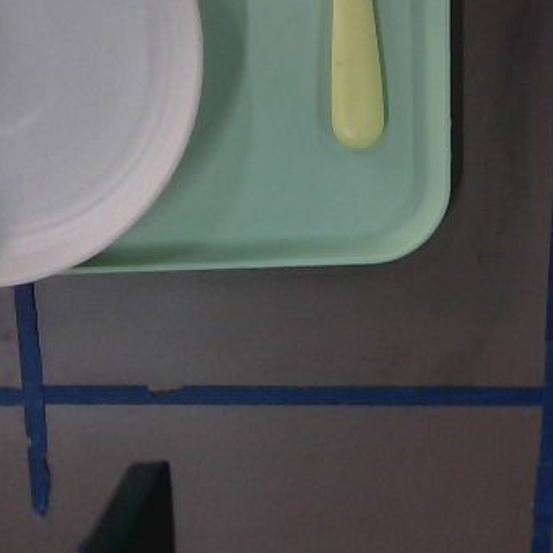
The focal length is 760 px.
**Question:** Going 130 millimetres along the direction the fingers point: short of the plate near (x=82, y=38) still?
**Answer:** Yep.

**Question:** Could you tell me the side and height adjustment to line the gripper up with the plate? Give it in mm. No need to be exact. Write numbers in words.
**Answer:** Left: one hundred twenty-one millimetres and up: one hundred ten millimetres.

